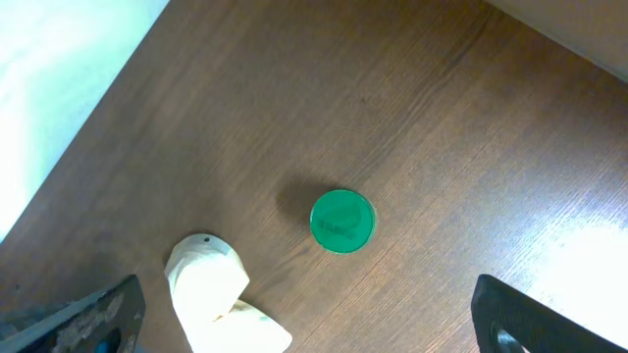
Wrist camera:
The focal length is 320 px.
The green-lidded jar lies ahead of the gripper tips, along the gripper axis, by 20.9 centimetres.
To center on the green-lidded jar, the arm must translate right.
